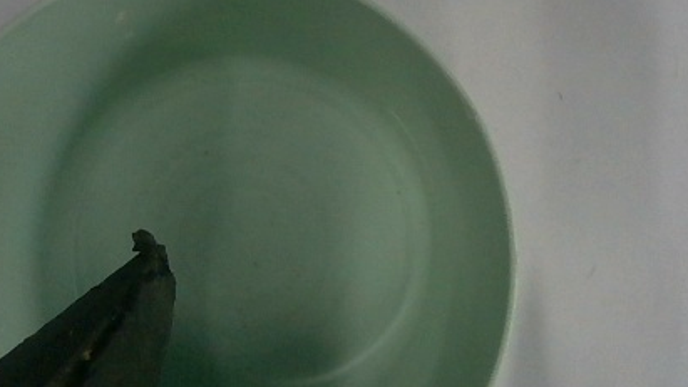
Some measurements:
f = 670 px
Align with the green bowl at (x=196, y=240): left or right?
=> Left
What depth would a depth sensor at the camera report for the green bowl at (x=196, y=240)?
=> 16.4 centimetres
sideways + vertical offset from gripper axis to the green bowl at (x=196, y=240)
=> Left by 5.8 centimetres / down by 3.8 centimetres
